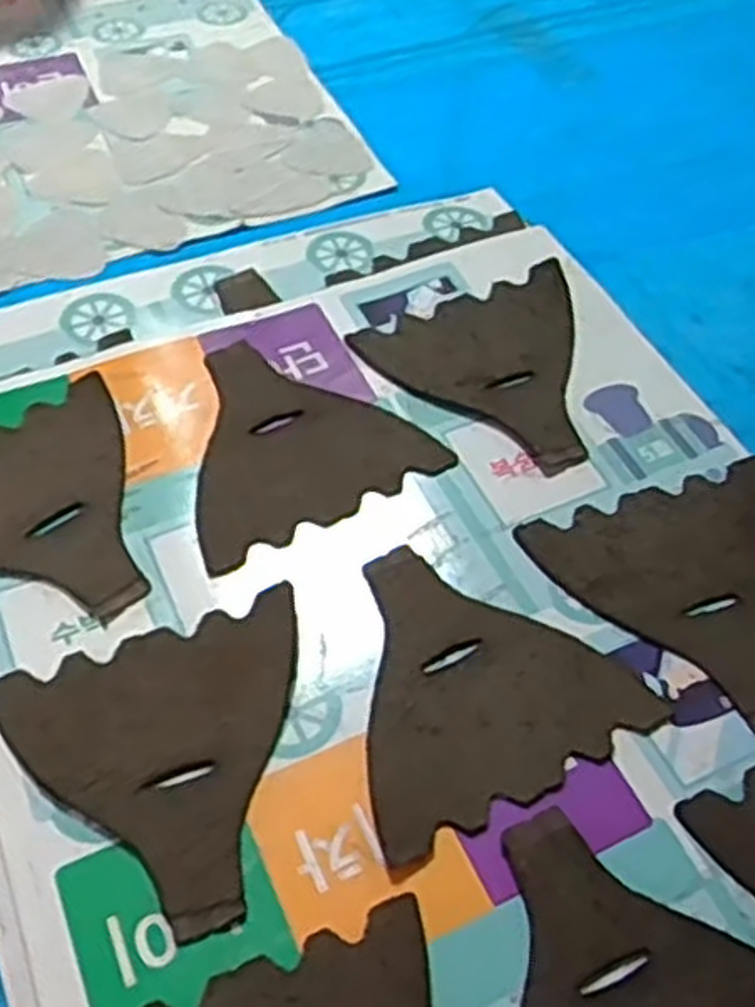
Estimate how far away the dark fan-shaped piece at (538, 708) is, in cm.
44.8
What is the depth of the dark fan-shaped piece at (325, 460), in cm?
53.2
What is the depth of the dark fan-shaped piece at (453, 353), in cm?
56.3
